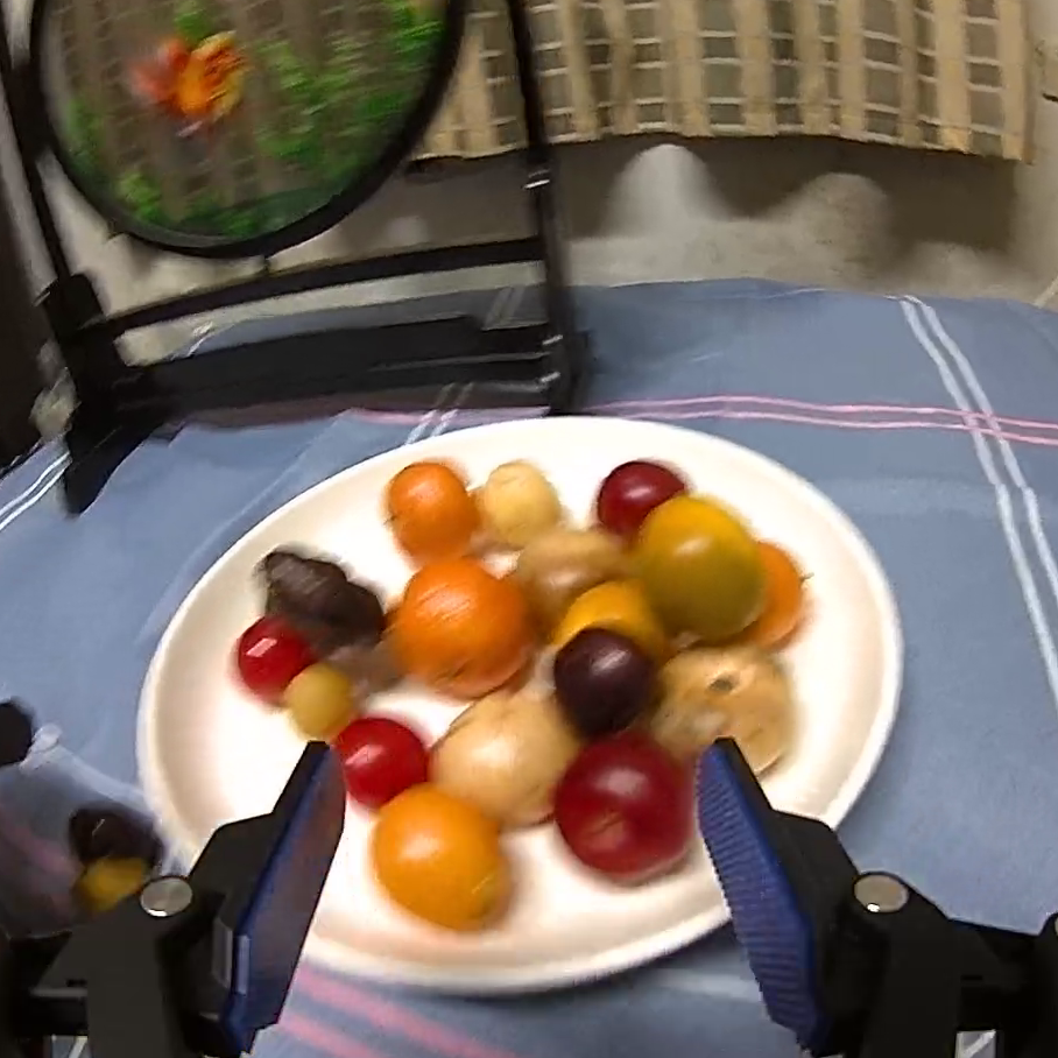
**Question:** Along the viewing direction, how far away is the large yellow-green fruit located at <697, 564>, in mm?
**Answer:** 192 mm

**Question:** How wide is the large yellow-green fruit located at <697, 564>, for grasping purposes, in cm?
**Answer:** 3.5 cm

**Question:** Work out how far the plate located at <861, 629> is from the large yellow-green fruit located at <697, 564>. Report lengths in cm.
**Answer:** 6.5 cm

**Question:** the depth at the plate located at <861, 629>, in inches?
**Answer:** 8.2 in

